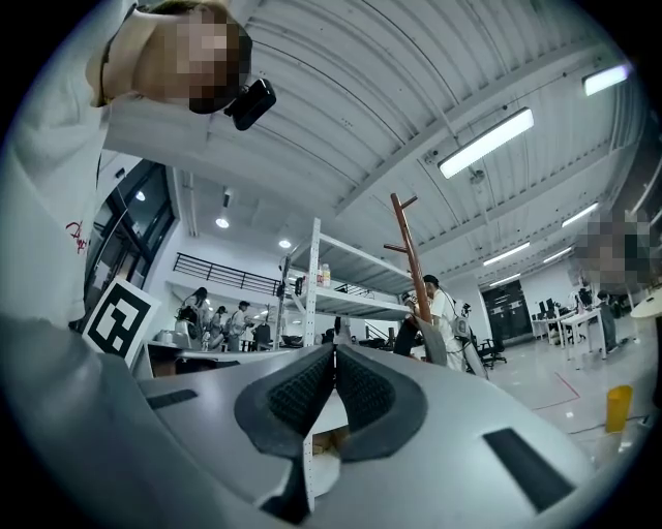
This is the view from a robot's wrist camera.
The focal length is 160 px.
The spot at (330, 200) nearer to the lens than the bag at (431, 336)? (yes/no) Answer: No.
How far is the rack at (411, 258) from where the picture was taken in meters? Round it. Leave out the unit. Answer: 0.5
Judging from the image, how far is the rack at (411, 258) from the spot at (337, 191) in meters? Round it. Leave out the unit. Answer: 1.8
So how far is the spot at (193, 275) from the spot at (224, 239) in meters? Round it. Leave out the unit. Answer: 1.8
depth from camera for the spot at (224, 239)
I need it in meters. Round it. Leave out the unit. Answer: 5.3
